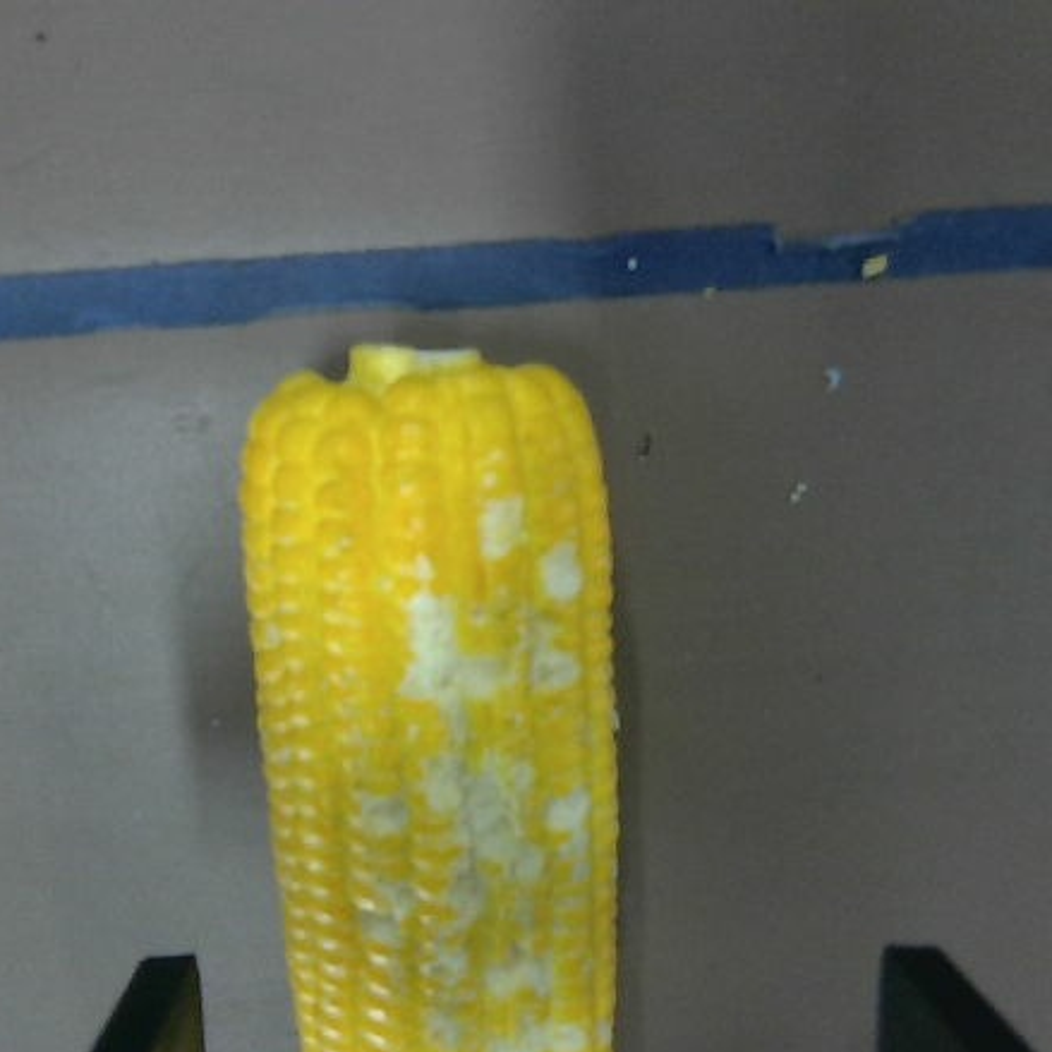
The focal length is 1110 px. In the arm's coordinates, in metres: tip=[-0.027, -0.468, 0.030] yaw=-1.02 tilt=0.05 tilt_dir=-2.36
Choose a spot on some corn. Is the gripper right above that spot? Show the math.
Corn: pixel (425, 516)
Where the gripper would land: (531, 977)
Error right in the image ≈ -0.014 m
Error up in the image ≈ 0.069 m
Image right, in the arm's axes = (cos(yaw), sin(yaw)) = (cos(-1.02), sin(-1.02)) = (0.523, -0.852)
Image up, in the arm's axes = (-sin(yaw), cos(yaw)) = (0.852, 0.523)
Move = error right × image right + error up × image up = -0.014 × (0.523, -0.852) + 0.069 × (0.852, 0.523) = (0.051, 0.048) m
New position = tip + move = (-0.027, -0.468) + (0.051, 0.048) = (0.024, -0.420) m
Length of the move = √(0.051² + 0.048²) = 0.070 m
Lined up (within 0.02 m)? 0.070 ≥ 0.02, so no
